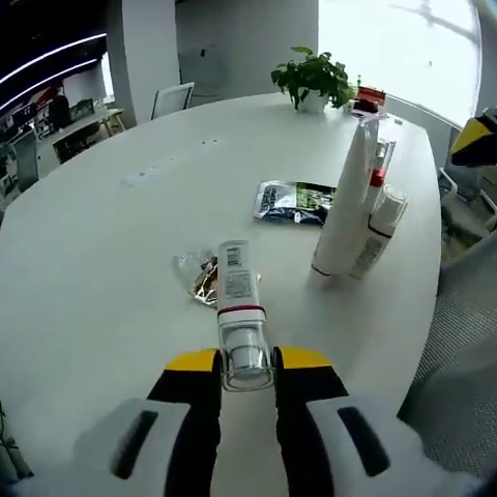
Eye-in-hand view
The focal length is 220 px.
> Give your best guess for how wide the small tube at 245,347 is. [cm]
2.7
> closer to camera: the smaller white bottle at 392,201 or the potted plant at 315,82?
smaller white bottle
> What is the depth value of the small tube at 245,347 (cm)?
10.3
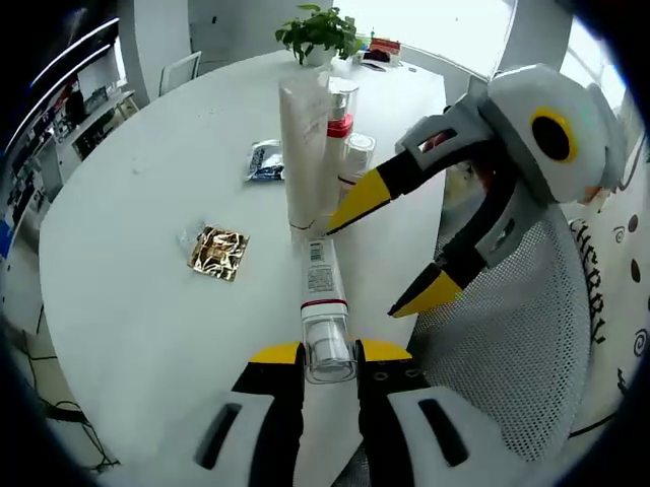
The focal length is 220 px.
> What is the depth value of the small tube at 323,309 (cm)?
11.7
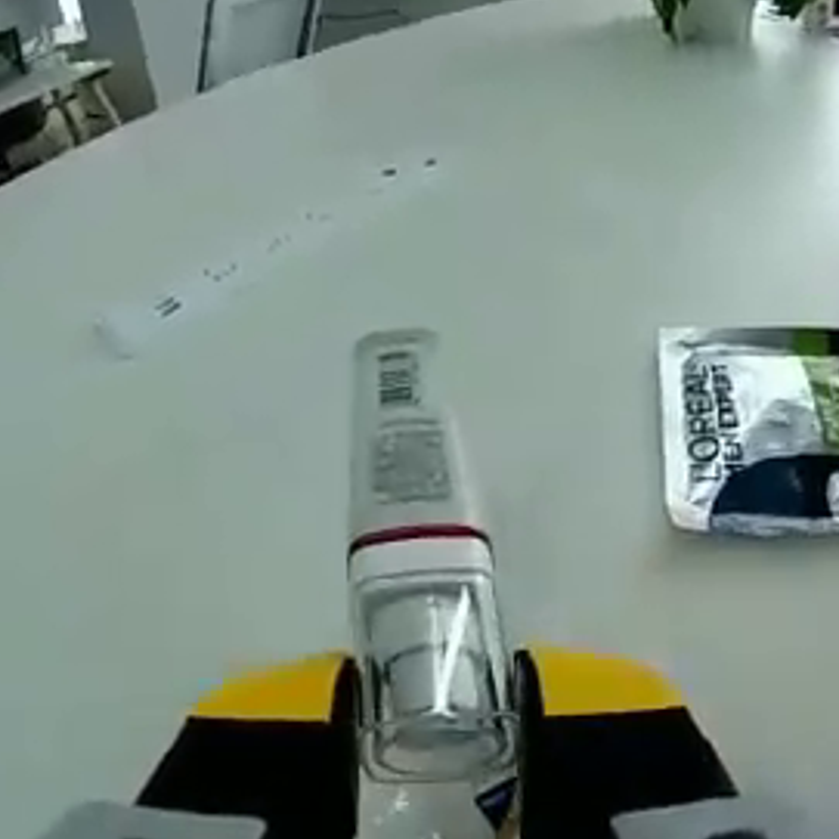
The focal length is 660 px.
> What is the depth value of the smaller white bottle at 438,719 (cm)?
8.9
